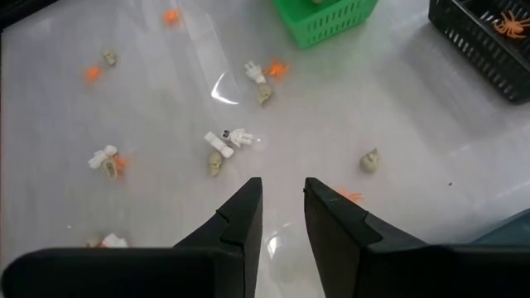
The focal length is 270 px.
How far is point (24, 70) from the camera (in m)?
0.418
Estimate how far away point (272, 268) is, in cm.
24.7
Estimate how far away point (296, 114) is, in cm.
29.3
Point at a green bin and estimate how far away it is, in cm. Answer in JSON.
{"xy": [315, 21], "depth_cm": 27.3}
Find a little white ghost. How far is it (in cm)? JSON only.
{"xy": [240, 137], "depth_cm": 28.8}
